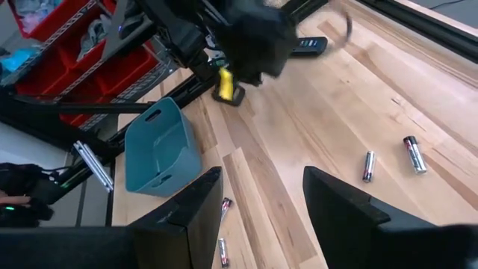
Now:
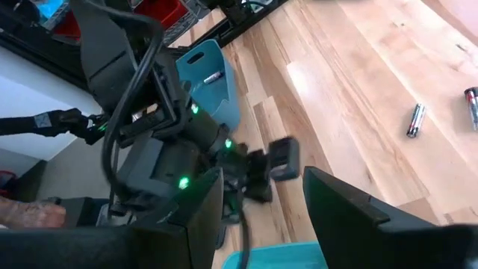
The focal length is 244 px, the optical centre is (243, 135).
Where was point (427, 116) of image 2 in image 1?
[377, 162]
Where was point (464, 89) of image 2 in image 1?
[402, 137]
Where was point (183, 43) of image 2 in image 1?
[153, 98]
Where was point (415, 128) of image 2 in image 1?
[369, 173]
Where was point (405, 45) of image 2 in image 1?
[352, 99]
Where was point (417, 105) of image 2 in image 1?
[368, 152]
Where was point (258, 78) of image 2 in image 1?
[226, 130]
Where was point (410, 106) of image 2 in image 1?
[362, 153]
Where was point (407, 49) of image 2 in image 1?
[354, 102]
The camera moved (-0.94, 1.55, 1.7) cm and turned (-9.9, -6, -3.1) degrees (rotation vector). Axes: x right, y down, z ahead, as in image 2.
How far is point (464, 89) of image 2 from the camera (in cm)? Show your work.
Match in image 1: (402, 137)
Lens distortion: small
With the camera's turn undone = (402, 137) rotated by (9.9, 6, 3.1) degrees = (444, 103)
Disparity in x = 444 - 464 = -20 px
Pixels from centre = 444 - 243 = 201 px
Depth = (focal length * move right - pixels from centre * move ahead) / disparity = (244 * (-0.94) - 201 * 1.7) / (-20) = (-229.36 - 341.7) / (-20) = -571.06 / (-20) = 28.6 cm
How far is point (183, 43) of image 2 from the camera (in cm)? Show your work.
Match in image 1: (153, 98)
Lens distortion: small
With the camera's turn undone = (153, 98) rotated by (9.9, 6, 3.1) degrees = (181, 51)
Disparity in y = 51 - 43 = 8 px, too small to triangulate
Estimated depth ~ 73.4 cm
